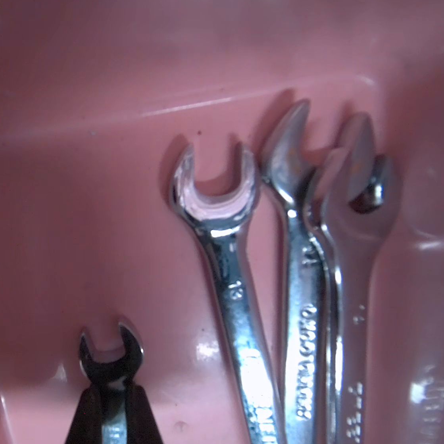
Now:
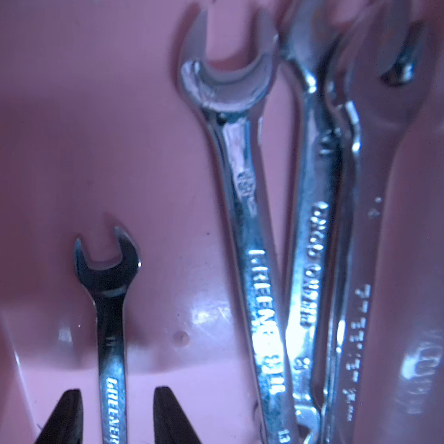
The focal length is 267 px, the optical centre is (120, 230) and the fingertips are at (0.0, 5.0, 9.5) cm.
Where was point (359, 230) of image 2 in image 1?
[346, 334]
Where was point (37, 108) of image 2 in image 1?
[37, 219]
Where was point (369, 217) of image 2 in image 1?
[355, 323]
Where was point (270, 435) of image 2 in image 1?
out of view
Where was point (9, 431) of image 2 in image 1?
out of view
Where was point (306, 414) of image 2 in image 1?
out of view
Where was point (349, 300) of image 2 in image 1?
[343, 397]
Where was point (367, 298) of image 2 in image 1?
[360, 396]
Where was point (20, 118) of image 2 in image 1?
[21, 228]
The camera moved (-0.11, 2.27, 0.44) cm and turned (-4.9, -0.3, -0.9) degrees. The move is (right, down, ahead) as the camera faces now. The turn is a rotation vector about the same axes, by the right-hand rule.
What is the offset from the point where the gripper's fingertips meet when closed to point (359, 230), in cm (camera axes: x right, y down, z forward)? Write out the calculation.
Same point in image 1: (346, 334)
Lens distortion: small
Without the rotation = (346, 334) rotated by (4.9, 0.3, 0.9) degrees = (340, 312)
Shift in y = 312 - 230 = 82 px
Pixels from centre = 312 - 230 = 82 px
Depth = (focal length · move down - pixels from centre · move ahead) / shift = (267 · 2.27 - 82 · 0.44) / 82 = (606.09 - 36.08) / 82 = 570.01 / 82 = 7.0 cm
Right of the camera = (x - centre x) · depth / focal length = (359 - 120) · 7.0 / 267 = 6.3 cm
Down from the camera = (y - centre y) · depth / focal length = (230 - 230) · 7.0 / 267 = 0.0 cm
Offset = (right, down, depth) - fingertips = (6.3, 0.0, 7.0) - (0.0, 5.0, 9.5) = (6.3, -5.0, -2.5) cm
Between the fingers? no
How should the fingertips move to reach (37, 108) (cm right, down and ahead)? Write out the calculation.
Same point in image 1: (37, 219)
Lens distortion: small, but non-square pixels can throw off triangulation
Depth ≈ 7.8 cm
Right of the camera ≈ -2.4 cm
Down from the camera ≈ -3.3 cm
Offset = (right, down, depth) - fingertips = (-2.4, -3.3, 7.8) - (0.0, 5.0, 9.5) = (-2.4, -8.3, -1.7) cm
Between the fingers? no
